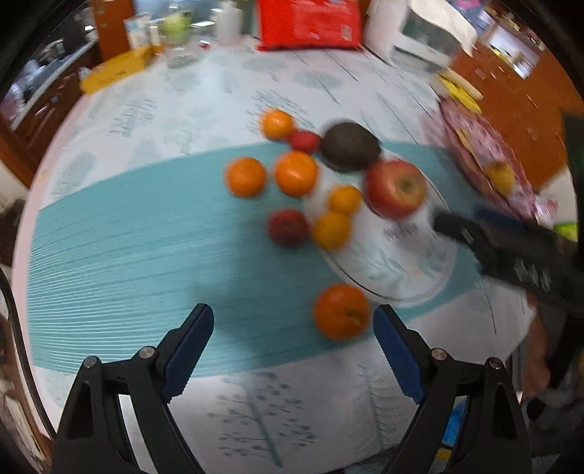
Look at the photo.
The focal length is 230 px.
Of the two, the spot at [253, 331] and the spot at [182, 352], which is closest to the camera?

Of the spot at [253, 331] and the spot at [182, 352], the lower depth value goes to the spot at [182, 352].

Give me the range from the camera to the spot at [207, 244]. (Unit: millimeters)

The range from the camera to the spot at [207, 244] is 195 mm.

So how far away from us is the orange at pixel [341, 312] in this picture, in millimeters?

The distance from the camera to the orange at pixel [341, 312] is 156 mm.

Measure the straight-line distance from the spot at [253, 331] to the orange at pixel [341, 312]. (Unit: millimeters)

Measured in 3D, the distance from the spot at [253, 331] to the orange at pixel [341, 312] is 74 mm.

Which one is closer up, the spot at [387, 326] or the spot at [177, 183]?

Of the spot at [387, 326] and the spot at [177, 183], the one in front from the camera's view is the spot at [387, 326].

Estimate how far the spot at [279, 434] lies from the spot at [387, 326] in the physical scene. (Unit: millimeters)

A string stretched from the spot at [387, 326] to the spot at [279, 434] would measure 144 mm.

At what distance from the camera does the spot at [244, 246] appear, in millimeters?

Relative to the camera, the spot at [244, 246] sits at a depth of 199 mm.

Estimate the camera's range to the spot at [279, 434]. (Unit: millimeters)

Judging by eye, the spot at [279, 434] is 144 mm from the camera.

